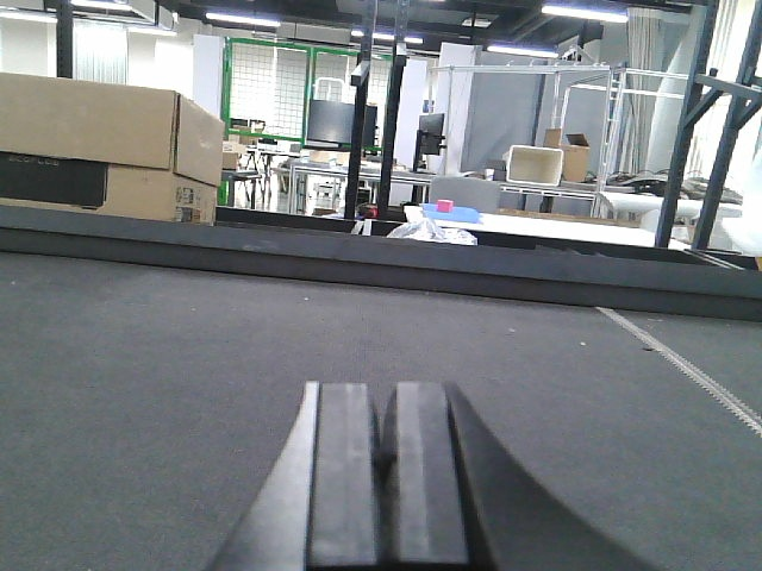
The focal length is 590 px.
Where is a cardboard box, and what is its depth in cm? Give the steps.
Position in the image: (54, 118)
Opposite edges: (104, 162), (116, 86)
Span in the image = sqrt((116 - 104)^2 + (162 - 86)^2) = 77 px
Physical span ≈ 12.4 cm
Distance from the camera = focal length * physical span / span in the image = 590 * 12.4 / 77 = 95.0 cm
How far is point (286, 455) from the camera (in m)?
0.09
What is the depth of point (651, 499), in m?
0.44
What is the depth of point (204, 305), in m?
0.84
